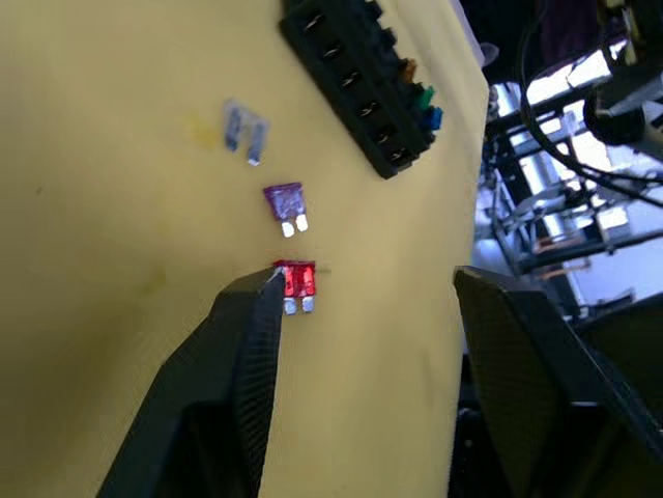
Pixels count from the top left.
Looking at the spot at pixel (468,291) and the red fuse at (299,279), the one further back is the red fuse at (299,279).
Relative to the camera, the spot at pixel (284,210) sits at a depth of 15 cm.
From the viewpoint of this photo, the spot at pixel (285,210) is 15 cm away.
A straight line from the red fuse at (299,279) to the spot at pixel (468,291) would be 6 cm long.
